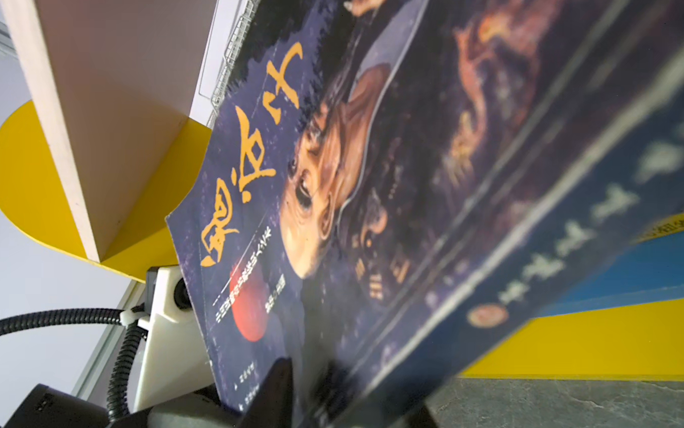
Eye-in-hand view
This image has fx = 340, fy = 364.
### Depth reading at pixel (659, 282)? Use a full sentence.
Pixel (659, 282) has a depth from the camera of 15.6 cm.

### How far would I have to move to get from pixel (605, 357) to pixel (663, 375) in a straight line? Use a full sentence.
The segment joining pixel (605, 357) and pixel (663, 375) has a length of 3.5 cm.

### Tell me the distance from the viewpoint to pixel (355, 73). Use a full sentence.
In camera coordinates, pixel (355, 73) has a depth of 8.6 cm.

### How far does pixel (243, 373) sit from pixel (355, 73)? Use a full sentence.
The vector from pixel (355, 73) to pixel (243, 373) has a length of 12.9 cm.

### In this picture, how far from the camera is pixel (63, 170)? Use a full sentence.
Seen from the camera, pixel (63, 170) lies at a depth of 19.3 cm.

### Work out how far pixel (255, 287) is from the camera's viewpoint. Use a full sentence.
Pixel (255, 287) has a depth from the camera of 14.7 cm.

### What's the 3D distance pixel (659, 282) to pixel (63, 170)? Use a full sentence.
Taking depth into account, pixel (659, 282) and pixel (63, 170) are 31.1 cm apart.

### Tell me the distance from the viewpoint to pixel (243, 373). Use a full sentence.
Pixel (243, 373) lies at roughly 15.4 cm from the camera.

